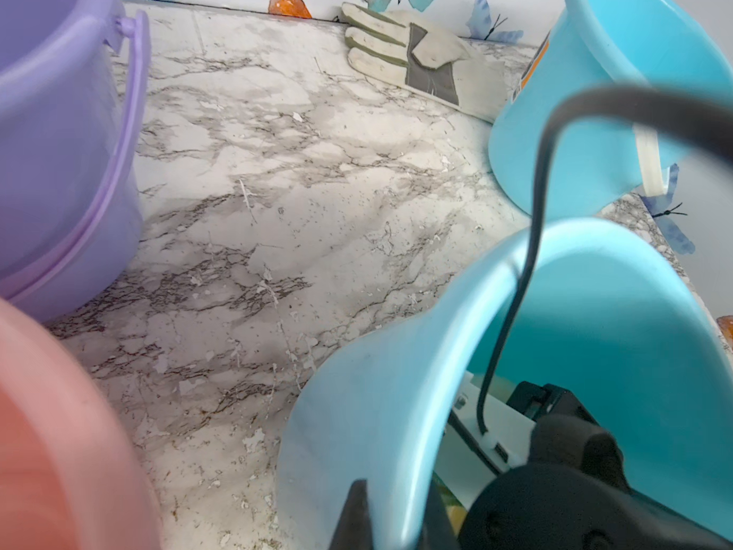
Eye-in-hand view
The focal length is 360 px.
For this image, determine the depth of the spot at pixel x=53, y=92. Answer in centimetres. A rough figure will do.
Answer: 14 cm
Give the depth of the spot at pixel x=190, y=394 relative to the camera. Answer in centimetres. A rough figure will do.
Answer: 26 cm
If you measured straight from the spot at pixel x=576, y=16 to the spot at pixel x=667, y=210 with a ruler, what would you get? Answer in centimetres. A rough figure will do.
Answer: 45 cm
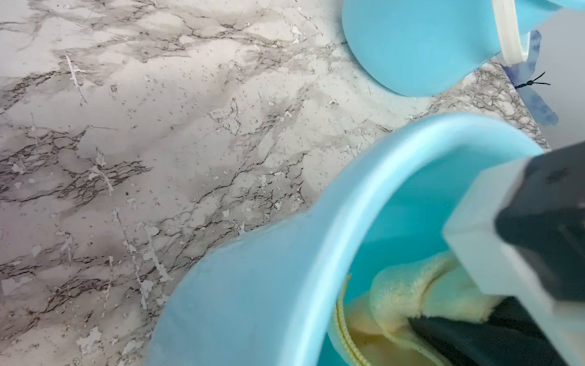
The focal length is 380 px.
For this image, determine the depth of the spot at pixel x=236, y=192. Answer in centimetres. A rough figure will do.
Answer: 33 cm
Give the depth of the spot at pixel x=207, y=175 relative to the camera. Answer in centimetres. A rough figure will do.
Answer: 32 cm
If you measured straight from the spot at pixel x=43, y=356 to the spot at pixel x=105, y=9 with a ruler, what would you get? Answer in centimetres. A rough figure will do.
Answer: 28 cm
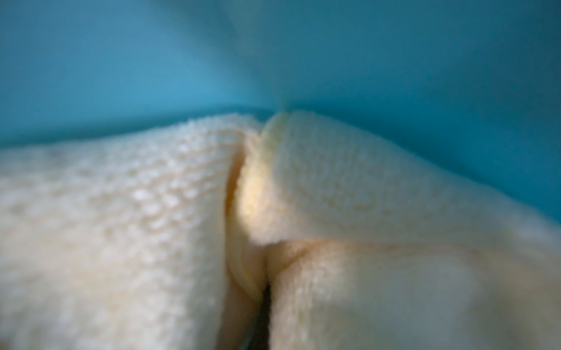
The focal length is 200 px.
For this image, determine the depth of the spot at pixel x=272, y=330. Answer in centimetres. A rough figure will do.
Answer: 7 cm
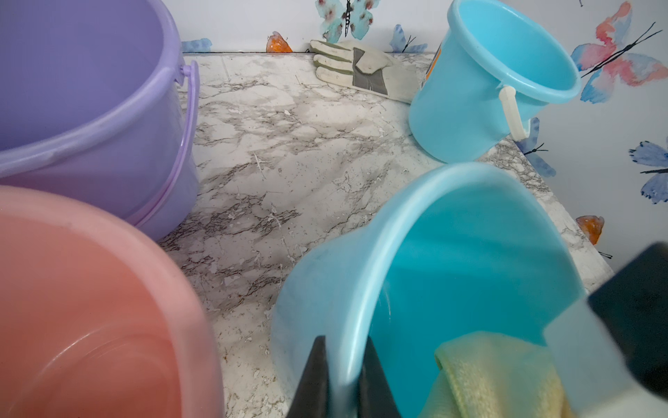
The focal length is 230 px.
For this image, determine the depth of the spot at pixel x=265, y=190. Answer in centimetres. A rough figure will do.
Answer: 34 cm
